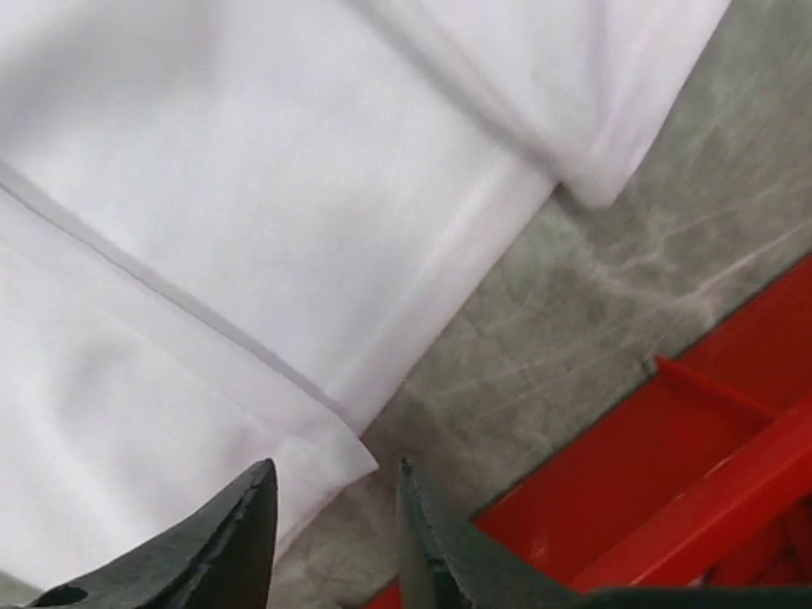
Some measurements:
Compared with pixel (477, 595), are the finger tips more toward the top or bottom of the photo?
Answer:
top
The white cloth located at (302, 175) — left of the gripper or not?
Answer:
yes
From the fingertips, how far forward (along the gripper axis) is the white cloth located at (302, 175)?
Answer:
8.0 centimetres
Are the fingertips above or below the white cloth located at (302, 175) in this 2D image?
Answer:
below
